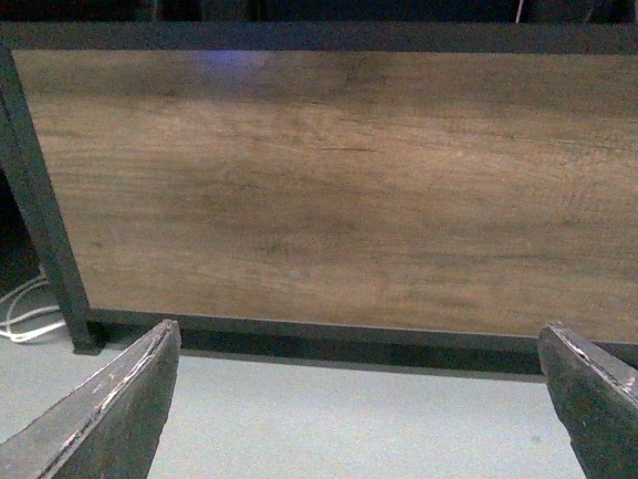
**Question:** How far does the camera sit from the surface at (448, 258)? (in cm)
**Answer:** about 58.8 centimeters

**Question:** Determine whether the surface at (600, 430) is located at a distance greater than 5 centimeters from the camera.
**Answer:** yes

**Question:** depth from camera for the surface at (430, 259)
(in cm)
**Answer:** about 59.2 centimeters

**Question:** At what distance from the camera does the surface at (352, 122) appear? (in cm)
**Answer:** about 49.9 centimeters

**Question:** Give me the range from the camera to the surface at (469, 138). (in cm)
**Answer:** about 49.8 centimeters

